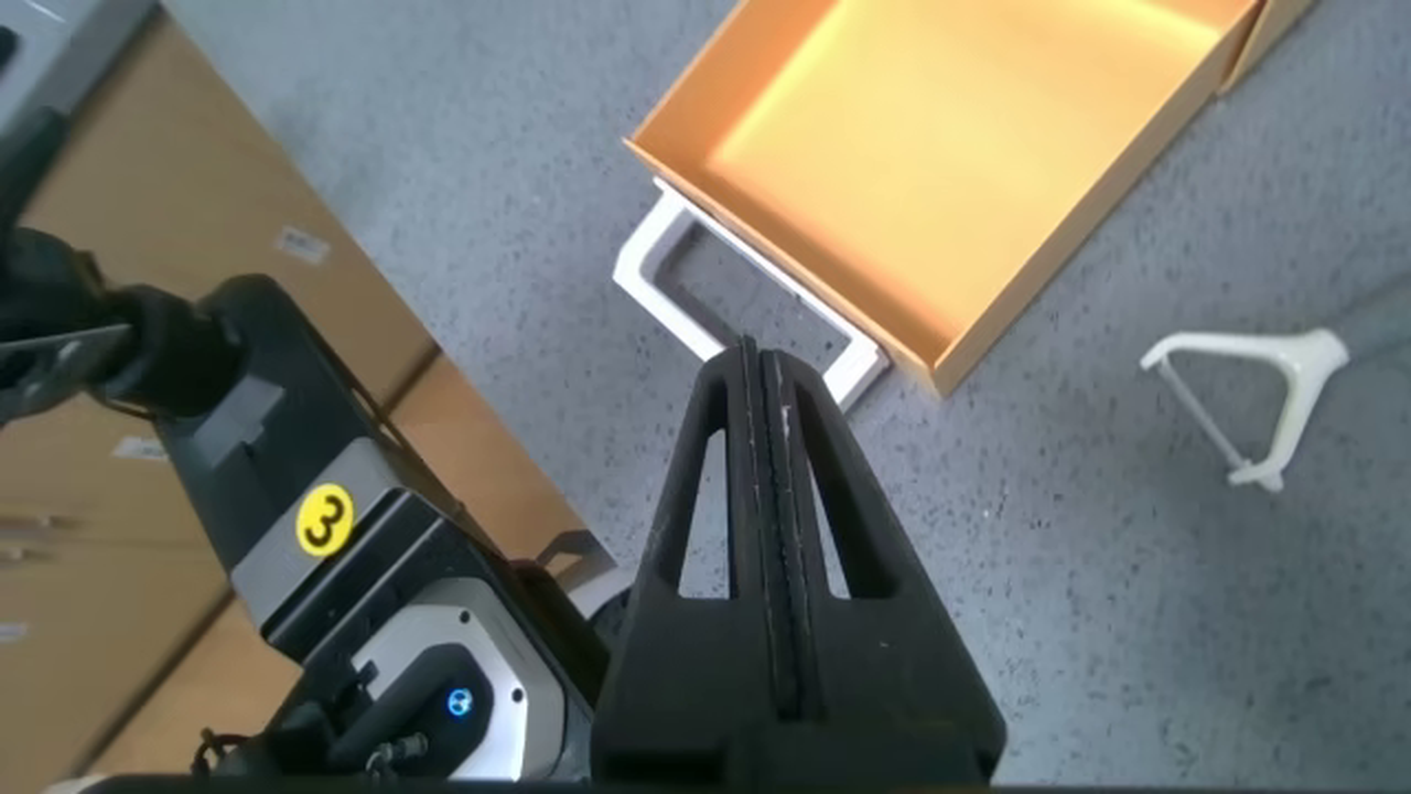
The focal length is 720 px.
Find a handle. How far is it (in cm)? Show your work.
Position in the image: (1374, 327)
Opposite edges: (1367, 300), (1393, 346)
Size in pixels = √((1393 − 1367)² + (346 − 300)²) = 53 px
Real size ≈ 1.9 cm
Depth = focal length × real size / size in pixels = 720 × 1.9 / 53 = 25.8 cm
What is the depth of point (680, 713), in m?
0.065
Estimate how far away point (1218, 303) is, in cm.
30.0
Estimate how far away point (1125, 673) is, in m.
0.283
